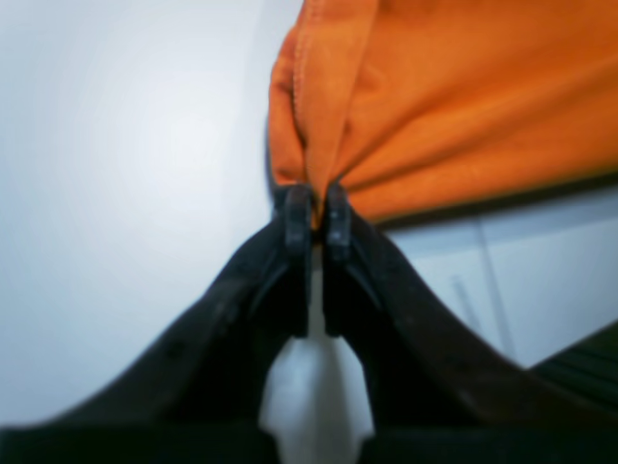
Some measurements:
Pixel [611, 316] appears at a camera distance of 17.6 cm.
Relative to the camera, pixel [610, 205] sits at a depth of 17.9 cm.
In the depth comparison of the t-shirt at [480, 96] and pixel [253, 265], the closer one is pixel [253, 265].
Looking at pixel [565, 249] and pixel [29, 291], the one further back is pixel [565, 249].
Between pixel [29, 291] and the t-shirt at [480, 96], the distance is 18.9 cm.
